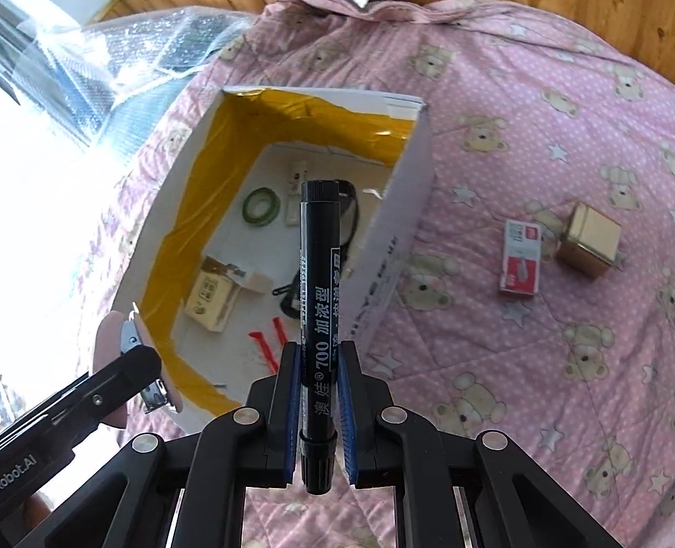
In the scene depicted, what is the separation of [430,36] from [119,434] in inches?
29.27

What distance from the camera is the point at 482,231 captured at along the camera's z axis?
0.30m

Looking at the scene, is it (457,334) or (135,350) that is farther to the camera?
(457,334)

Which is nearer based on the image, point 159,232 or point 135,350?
point 135,350

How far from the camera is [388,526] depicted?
0.829ft

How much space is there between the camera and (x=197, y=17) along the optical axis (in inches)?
19.13

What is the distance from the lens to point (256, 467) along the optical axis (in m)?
0.07

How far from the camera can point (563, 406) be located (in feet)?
0.77

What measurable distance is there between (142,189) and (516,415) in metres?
0.60

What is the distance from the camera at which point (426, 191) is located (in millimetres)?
308

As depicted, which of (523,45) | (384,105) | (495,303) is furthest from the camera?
(523,45)

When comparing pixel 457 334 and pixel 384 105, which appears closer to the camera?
pixel 384 105

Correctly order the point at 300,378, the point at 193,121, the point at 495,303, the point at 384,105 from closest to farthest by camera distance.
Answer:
the point at 300,378 < the point at 384,105 < the point at 495,303 < the point at 193,121

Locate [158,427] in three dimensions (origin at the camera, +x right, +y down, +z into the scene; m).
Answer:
(-0.235, 0.209, 0.361)

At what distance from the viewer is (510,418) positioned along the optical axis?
25.1 centimetres

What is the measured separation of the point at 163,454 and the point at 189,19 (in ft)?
2.52

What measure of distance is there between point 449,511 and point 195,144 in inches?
14.14

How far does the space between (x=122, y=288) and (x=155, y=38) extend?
621mm

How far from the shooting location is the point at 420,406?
0.28m

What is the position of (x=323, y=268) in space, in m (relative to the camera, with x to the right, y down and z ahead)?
(-0.005, -0.002, 0.114)

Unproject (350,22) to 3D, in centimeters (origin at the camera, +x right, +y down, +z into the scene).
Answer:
(2.8, -40.5, 42.1)

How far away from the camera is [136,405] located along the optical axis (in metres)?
0.38

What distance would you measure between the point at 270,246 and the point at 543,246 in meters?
0.29
